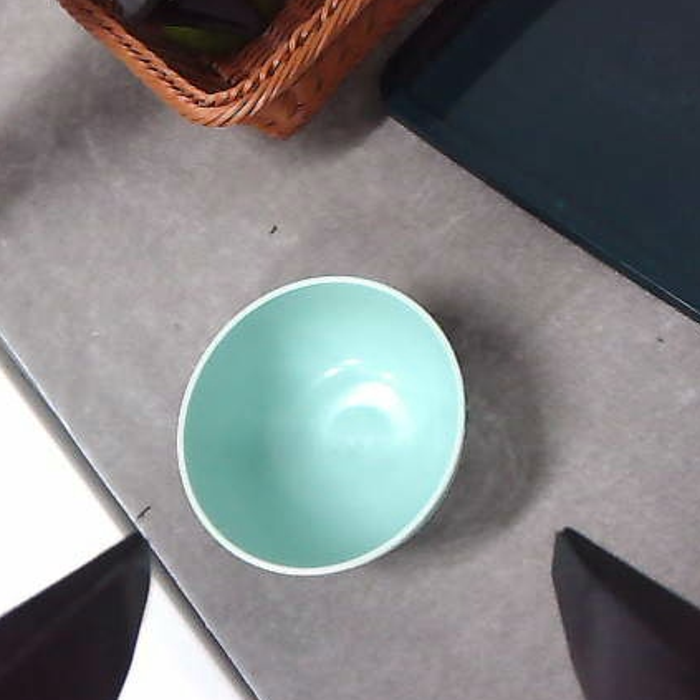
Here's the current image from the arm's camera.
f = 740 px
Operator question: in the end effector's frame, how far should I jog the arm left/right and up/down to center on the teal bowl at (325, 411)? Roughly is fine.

0.01 m to the left, 0.07 m down

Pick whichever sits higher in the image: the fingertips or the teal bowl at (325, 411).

the teal bowl at (325, 411)

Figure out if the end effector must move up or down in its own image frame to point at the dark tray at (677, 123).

up

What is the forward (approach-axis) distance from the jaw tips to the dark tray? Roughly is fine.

roughly 0.25 m

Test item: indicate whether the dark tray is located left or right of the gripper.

right

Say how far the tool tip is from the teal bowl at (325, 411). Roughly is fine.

roughly 0.23 m

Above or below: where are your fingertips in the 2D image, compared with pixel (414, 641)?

above

